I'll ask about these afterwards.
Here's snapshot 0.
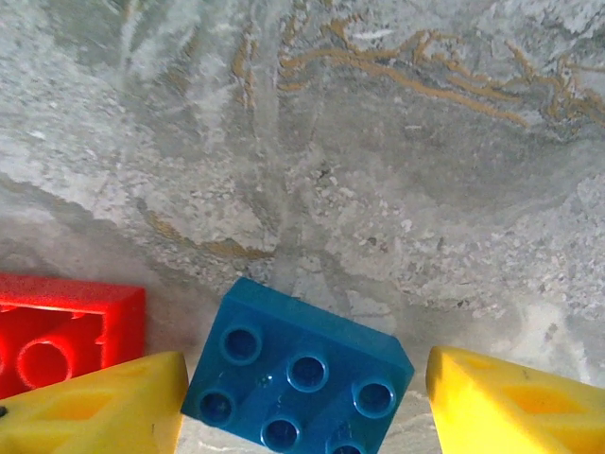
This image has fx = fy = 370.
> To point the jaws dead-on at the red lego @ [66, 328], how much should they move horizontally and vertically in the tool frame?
Left 0.058 metres, then up 0.012 metres.
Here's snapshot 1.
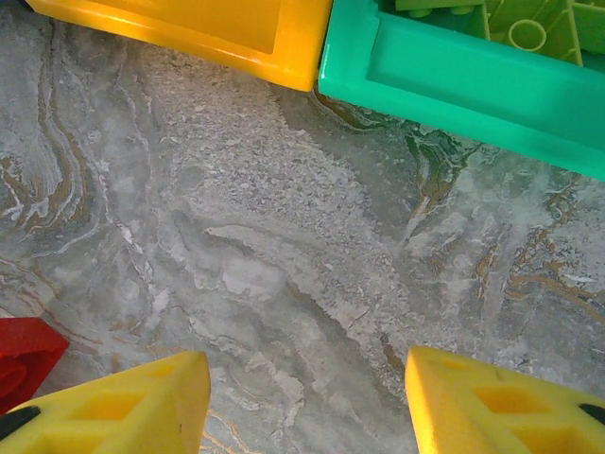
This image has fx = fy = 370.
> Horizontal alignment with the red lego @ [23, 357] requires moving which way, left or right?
Left.
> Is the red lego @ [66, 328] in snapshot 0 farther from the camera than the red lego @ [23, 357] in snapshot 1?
No.
